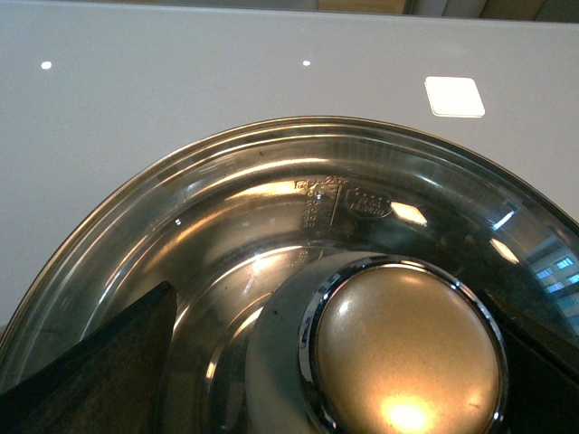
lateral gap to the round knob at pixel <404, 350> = right 1.4 centimeters
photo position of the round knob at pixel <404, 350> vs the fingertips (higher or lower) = lower
